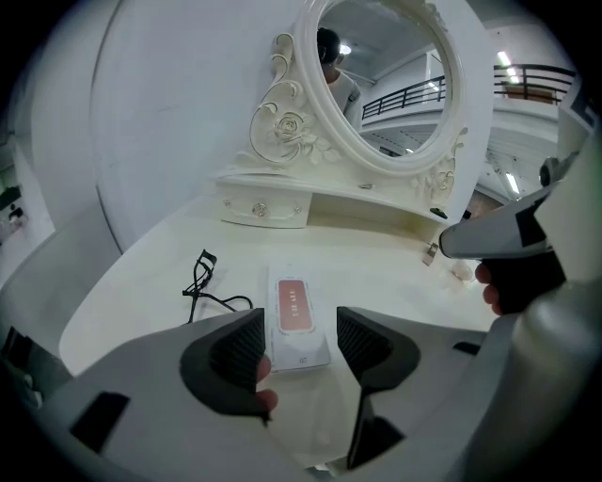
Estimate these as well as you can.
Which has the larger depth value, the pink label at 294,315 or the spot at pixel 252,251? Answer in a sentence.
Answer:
The spot at pixel 252,251, it's more distant.
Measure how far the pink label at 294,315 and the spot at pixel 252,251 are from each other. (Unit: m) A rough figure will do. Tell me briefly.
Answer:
Straight line: 0.12 metres.
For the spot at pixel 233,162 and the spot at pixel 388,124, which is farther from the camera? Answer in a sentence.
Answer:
I think the spot at pixel 388,124.
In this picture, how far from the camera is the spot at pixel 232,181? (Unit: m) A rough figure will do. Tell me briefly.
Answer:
Roughly 0.20 metres from the viewpoint.
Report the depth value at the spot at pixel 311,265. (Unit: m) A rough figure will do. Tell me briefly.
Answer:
0.20 metres from the camera.
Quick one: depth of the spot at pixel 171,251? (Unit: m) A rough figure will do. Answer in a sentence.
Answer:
It's about 0.16 metres away.
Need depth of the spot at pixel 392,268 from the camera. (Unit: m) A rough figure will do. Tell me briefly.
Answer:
Around 0.22 metres.
